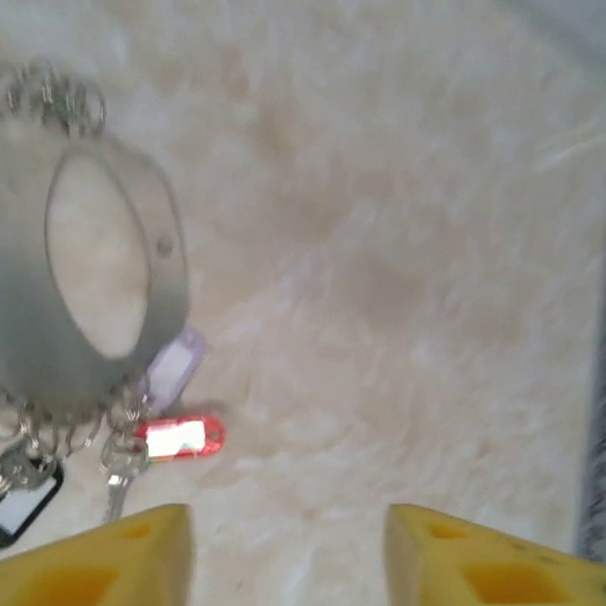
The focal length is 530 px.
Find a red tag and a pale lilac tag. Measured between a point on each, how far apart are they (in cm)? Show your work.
Red tag: at (182, 437), depth ≈ 29.2 cm
Pale lilac tag: at (180, 358), depth ≈ 30.1 cm
Offset across the image ≈ 4.3 cm
Depth offset = 30.1 - 29.2 = 0.9 cm
Distance = √(offset across the image² + depth offset²) = √(4.3² + 0.9²) = 4.4 cm
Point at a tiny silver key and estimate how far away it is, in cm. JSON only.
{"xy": [18, 471], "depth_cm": 26.0}
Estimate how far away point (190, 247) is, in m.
0.310
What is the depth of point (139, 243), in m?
0.297
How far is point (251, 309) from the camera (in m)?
0.323
